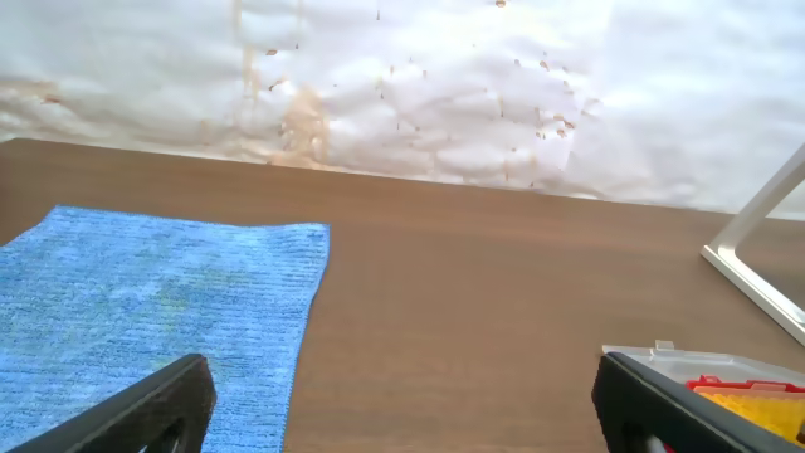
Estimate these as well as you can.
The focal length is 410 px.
Prompt: How much further along its pointing direction must the tool tip go to reach the level of the blue woven cloth @ (135, 290)? Round it. Spell it out.
Response: Eight inches.

Prompt: Q: lateral offset of the blue woven cloth @ (135, 290) from the end effector's fingertips. Round it. Spell it out.
Response: Left nine inches.

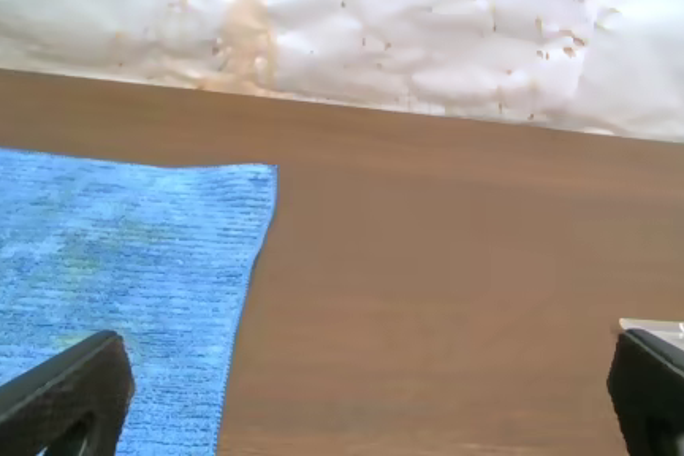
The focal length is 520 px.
Prompt: How much further along its pointing direction must the tool tip go to reach the level of the blue woven cloth @ (32, 249)? Round it. Spell it out.
Response: Eight inches.

Prompt: Q: lateral offset of the blue woven cloth @ (32, 249) from the end effector's fingertips. Round it. Spell it out.
Response: Left nine inches.

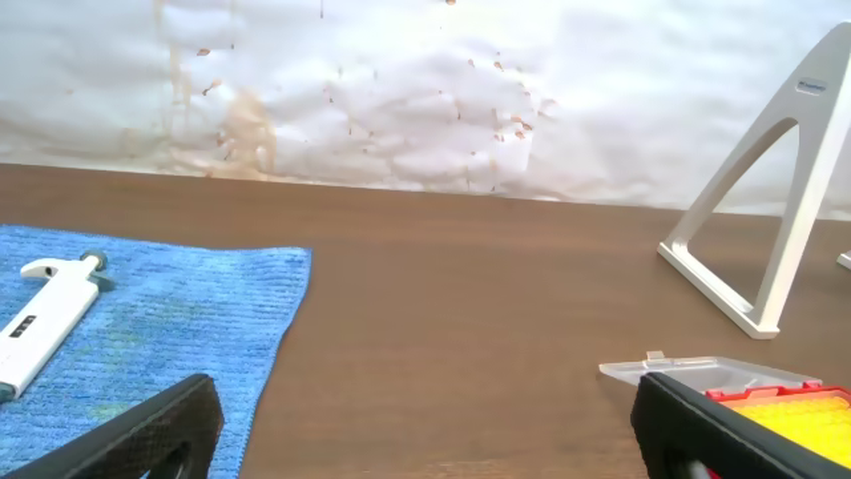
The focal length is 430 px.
Prompt: How much further along its pointing direction must the tool tip go to reach the level of the blue woven cloth @ (193, 317)? Round it. Spell it out.
Response: Eight inches.

Prompt: Q: lateral offset of the blue woven cloth @ (193, 317) from the end effector's fingertips. Round it. Spell it out.
Response: Left eight inches.

